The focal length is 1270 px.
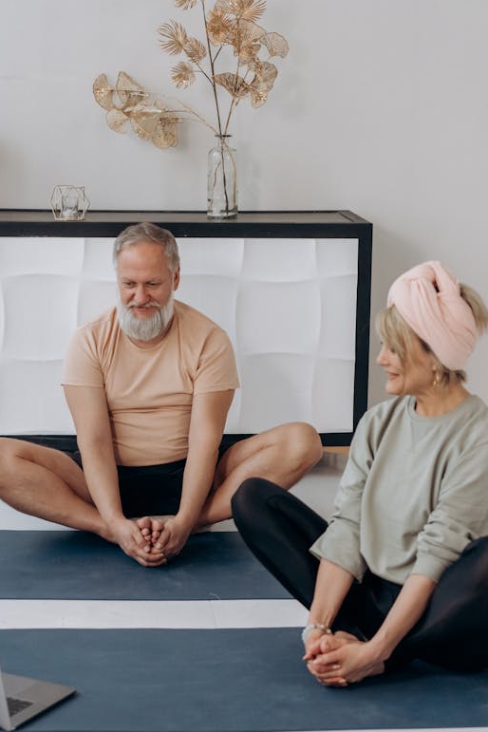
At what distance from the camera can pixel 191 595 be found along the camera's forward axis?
11.2ft

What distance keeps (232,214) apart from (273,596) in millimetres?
1620

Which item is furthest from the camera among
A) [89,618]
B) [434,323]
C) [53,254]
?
[53,254]

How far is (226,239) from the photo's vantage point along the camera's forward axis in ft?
14.4

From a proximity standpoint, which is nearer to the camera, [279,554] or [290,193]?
[279,554]

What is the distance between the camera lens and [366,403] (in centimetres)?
452

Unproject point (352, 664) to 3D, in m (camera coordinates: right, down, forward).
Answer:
(0.24, 0.65, 2.79)

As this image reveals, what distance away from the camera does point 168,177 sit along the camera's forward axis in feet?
15.6

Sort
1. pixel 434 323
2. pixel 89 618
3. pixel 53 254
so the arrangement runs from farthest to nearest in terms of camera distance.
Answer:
pixel 53 254 > pixel 89 618 > pixel 434 323

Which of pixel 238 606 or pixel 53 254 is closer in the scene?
pixel 238 606

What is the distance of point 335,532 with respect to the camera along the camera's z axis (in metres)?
2.92

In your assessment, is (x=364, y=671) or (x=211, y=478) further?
(x=211, y=478)

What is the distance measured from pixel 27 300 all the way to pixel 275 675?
1920 millimetres

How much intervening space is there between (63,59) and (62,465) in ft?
5.37

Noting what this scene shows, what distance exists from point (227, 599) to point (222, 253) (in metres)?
1.43

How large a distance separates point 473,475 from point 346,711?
1.91 ft

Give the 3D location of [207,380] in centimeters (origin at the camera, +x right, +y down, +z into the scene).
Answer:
(-11, 4, 372)

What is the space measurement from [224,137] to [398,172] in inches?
27.8

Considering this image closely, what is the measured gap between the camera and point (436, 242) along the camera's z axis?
4.91m

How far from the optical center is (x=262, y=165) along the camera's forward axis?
188 inches

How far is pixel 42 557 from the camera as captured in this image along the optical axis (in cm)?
369

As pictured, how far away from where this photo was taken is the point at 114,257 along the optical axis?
3.68 m

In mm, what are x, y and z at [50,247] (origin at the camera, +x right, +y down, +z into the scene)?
(-666, -409, 4360)
